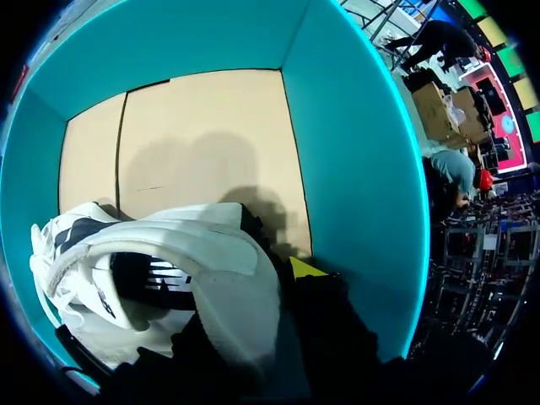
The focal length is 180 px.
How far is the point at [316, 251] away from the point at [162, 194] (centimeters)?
16.9 centimeters

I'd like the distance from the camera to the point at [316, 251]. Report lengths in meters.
0.175 meters

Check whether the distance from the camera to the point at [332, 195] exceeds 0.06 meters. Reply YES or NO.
YES

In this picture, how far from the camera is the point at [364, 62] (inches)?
2.8 inches

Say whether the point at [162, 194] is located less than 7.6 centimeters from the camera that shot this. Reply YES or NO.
NO

